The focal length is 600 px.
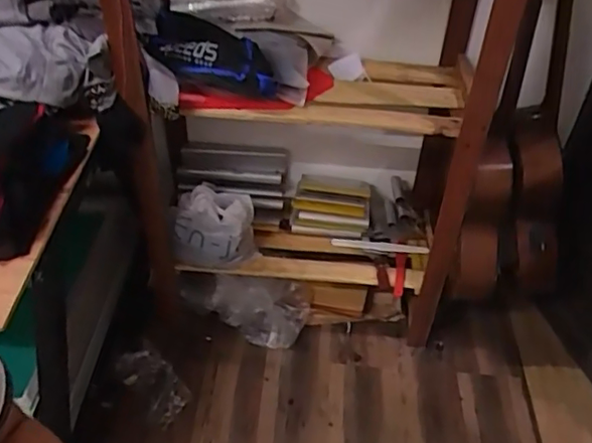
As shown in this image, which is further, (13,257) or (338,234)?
(338,234)

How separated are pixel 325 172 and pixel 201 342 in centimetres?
63.9

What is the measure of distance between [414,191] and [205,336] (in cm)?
78.6

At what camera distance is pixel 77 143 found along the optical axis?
1.221 meters

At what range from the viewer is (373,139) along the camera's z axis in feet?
5.788

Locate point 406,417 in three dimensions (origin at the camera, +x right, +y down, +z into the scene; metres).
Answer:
(0.307, 0.545, 1.671)

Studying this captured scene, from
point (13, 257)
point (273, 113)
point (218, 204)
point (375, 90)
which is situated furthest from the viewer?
point (218, 204)

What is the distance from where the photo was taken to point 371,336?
6.340 feet

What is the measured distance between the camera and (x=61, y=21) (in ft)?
4.378

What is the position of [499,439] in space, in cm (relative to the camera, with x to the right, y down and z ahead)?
(54.7, 58.5, 161.0)

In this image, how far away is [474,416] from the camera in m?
1.684

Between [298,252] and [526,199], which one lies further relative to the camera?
[298,252]

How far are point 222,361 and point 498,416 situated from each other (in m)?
0.809

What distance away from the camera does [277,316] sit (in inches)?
71.46

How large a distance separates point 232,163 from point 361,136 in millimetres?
395

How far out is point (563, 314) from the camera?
6.121 feet

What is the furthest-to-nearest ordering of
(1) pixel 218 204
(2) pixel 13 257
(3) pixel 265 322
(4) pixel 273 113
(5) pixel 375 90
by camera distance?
(3) pixel 265 322, (1) pixel 218 204, (5) pixel 375 90, (4) pixel 273 113, (2) pixel 13 257

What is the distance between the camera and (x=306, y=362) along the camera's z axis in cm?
180.7

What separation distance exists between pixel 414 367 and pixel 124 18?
1268 millimetres

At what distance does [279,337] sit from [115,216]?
1.993 feet

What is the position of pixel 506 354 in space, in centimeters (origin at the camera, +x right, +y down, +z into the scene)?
(65.0, 41.1, 184.9)

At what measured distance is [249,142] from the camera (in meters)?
1.774
